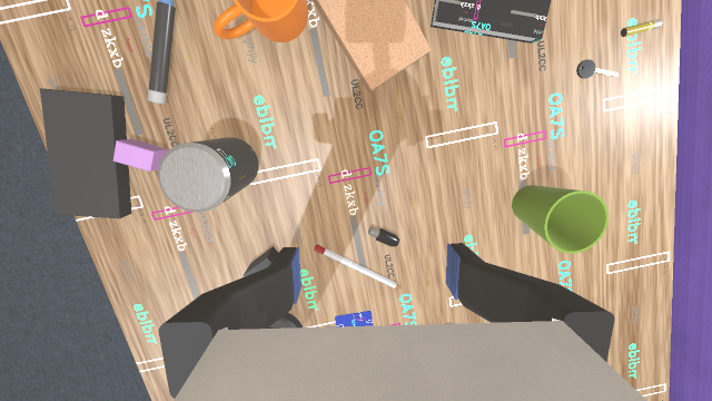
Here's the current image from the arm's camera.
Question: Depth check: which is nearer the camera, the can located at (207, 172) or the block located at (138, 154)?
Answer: can

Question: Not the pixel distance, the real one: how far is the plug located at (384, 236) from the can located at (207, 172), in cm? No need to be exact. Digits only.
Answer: 23

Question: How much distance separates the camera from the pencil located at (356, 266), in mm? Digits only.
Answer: 457

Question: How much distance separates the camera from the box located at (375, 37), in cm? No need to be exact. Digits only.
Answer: 36

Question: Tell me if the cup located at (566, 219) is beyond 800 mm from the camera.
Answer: No.

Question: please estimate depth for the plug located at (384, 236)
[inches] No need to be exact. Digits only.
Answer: 17

